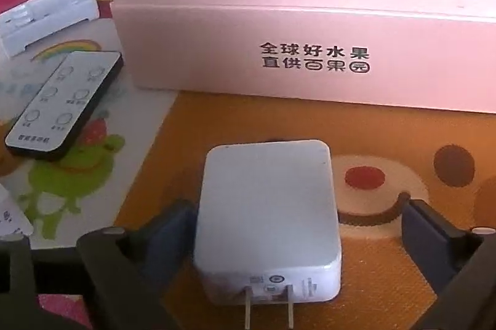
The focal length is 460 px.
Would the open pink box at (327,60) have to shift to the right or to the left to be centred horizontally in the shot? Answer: Left.
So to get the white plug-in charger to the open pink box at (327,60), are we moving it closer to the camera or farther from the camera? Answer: Farther.
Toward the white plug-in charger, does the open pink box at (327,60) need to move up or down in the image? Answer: Down.
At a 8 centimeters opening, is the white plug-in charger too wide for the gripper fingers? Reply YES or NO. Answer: NO.
